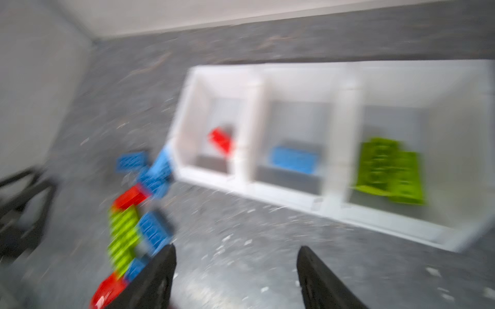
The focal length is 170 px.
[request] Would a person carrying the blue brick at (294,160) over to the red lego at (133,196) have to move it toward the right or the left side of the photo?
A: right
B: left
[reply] B
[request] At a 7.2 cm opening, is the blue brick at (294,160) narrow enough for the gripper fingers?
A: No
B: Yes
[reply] B
